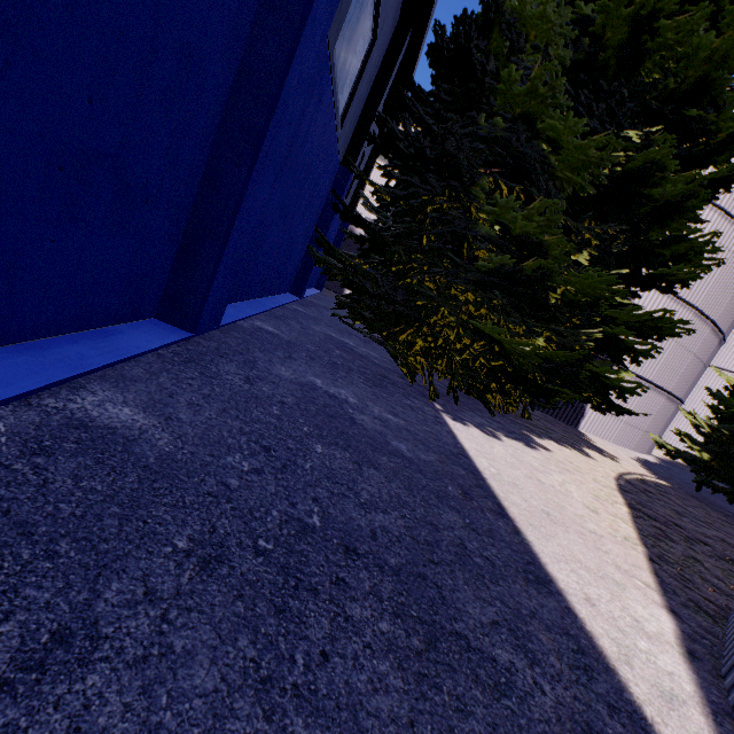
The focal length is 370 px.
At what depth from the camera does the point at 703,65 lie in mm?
7996

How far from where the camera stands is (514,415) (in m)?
10.3

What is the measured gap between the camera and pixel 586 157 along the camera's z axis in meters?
5.70

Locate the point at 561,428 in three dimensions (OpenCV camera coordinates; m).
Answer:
(6.49, 2.05, 12.26)

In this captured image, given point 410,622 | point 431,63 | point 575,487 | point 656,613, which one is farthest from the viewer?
point 431,63

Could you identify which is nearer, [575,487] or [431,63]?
[575,487]

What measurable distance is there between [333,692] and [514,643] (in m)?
1.23

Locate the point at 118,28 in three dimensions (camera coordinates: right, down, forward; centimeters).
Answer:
(-163, -222, 241)

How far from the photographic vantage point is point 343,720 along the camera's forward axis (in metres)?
1.37

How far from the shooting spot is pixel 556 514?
4.41m

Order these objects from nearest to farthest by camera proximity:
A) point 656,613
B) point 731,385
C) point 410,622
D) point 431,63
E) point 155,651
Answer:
point 155,651, point 410,622, point 656,613, point 431,63, point 731,385

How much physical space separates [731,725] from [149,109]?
594 cm

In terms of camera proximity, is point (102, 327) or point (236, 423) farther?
point (102, 327)

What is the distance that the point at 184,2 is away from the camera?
2.86 m

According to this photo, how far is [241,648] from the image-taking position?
1.45 m

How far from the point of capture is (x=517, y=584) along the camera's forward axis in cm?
269

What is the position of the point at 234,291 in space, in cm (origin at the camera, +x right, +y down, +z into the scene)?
(-266, -151, 736)

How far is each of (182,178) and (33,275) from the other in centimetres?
191

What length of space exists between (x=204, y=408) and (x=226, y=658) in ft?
6.70

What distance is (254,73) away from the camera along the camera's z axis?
13.2 feet

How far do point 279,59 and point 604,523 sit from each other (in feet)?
22.6

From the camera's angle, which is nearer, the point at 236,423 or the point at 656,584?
the point at 236,423

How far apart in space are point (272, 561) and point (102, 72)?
10.7 ft
